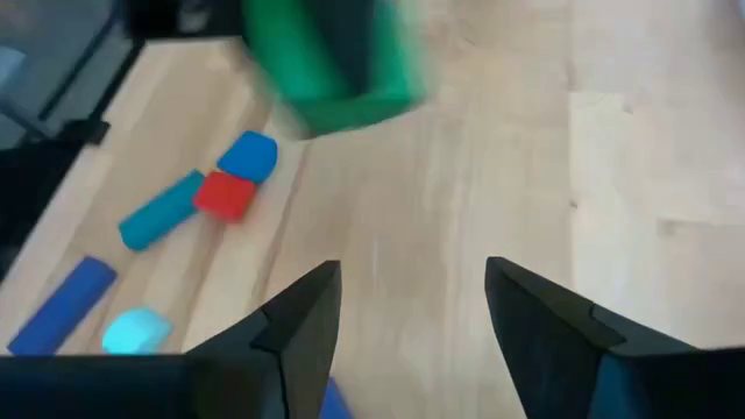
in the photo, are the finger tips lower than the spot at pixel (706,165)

yes

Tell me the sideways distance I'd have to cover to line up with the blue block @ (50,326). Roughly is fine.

left by 23 centimetres

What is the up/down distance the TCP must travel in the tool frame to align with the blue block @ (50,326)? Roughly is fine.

down by 11 centimetres

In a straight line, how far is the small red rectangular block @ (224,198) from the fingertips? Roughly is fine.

20 centimetres

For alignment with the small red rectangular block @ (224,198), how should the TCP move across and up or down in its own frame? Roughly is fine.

left by 12 centimetres; down by 3 centimetres

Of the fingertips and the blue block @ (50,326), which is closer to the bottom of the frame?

the blue block @ (50,326)

